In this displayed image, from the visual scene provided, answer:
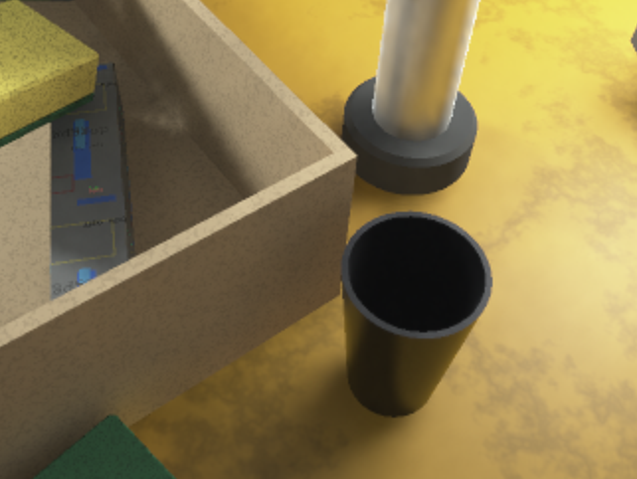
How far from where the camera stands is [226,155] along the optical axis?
49.5cm

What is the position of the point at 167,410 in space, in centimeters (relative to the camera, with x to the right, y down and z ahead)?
(-7.8, 8.7, 42.5)

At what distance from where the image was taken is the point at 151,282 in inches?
13.41

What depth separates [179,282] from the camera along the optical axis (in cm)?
35.4

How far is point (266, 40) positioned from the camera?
0.601 m

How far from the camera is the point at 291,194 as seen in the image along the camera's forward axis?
36.2 centimetres

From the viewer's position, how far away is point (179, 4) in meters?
0.444

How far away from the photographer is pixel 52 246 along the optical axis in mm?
420

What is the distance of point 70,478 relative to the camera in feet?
1.207

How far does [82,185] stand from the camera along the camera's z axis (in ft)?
1.461
